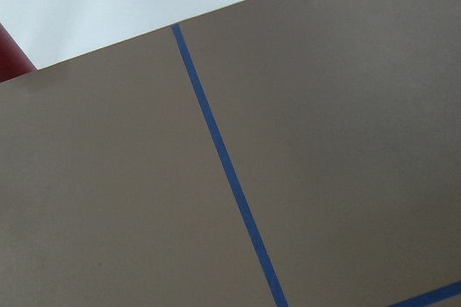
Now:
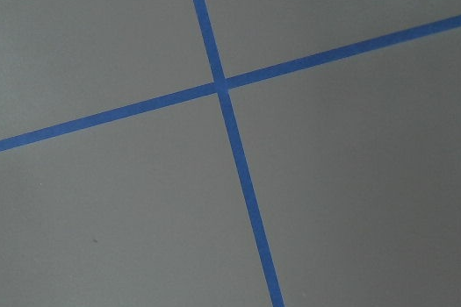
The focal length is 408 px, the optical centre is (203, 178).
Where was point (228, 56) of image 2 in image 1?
out of view
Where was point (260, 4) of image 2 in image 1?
[323, 260]
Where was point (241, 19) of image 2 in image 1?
[307, 276]
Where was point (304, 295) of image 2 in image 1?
out of view
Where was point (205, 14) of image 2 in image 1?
[273, 272]
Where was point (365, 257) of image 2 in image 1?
out of view
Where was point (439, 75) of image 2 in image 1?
out of view
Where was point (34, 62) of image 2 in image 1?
out of view
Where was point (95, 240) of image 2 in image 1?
out of view
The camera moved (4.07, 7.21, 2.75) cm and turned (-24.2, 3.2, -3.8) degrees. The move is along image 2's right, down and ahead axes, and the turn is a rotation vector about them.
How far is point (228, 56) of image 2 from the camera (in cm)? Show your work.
Same point in image 1: out of view, so can't triangulate
Depth ≈ 36.2 cm
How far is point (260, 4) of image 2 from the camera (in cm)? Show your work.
Same point in image 1: (323, 260)
Lens distortion: small
With the camera's turn undone = (323, 260) rotated by (24.2, -3.2, 3.8) degrees = (299, 92)
Parallax in y = 92 - 4 = 88 px
Pixels from centre = 92 - 178 = -86 px
Depth = (focal length * move down - pixels from centre * move ahead) / parallax = (408 * 7.21 - (-86) * 2.75) / 88 = (2941.68 - (-236.5)) / 88 = 3178.18 / 88 = 36.1 cm
